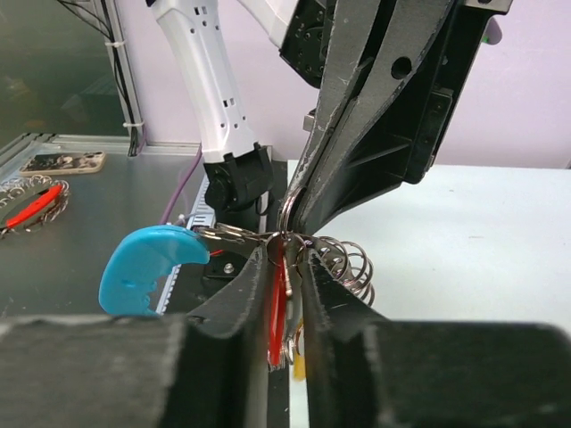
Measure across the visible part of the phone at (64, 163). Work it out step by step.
Actual span ≈ 14.6 cm
Edges: (23, 166), (103, 161)
Apparent span = √((103 - 23)² + (166 - 161)²) = 80 px
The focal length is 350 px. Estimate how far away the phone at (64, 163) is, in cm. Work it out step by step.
Depth = focal length × actual span / apparent span = 350 × 14.6 / 80 = 63.9 cm
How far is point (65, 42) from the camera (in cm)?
76.1
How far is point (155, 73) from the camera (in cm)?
68.6
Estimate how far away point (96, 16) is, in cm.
60.4
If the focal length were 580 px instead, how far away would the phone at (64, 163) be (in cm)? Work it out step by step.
Depth = focal length × actual span / apparent span = 580 × 14.6 / 80 = 105.8 cm
